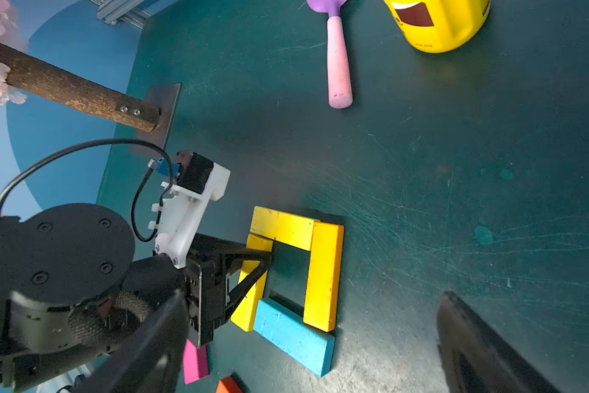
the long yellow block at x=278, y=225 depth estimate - 32 cm.
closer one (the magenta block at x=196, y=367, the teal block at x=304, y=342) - The teal block.
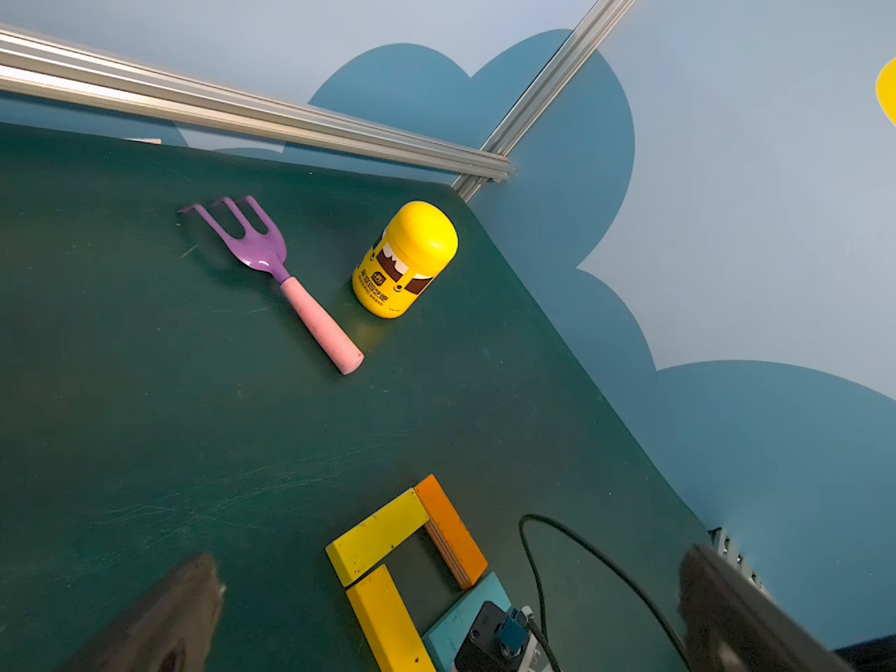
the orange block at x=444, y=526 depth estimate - 39 cm.
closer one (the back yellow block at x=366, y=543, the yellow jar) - The back yellow block.
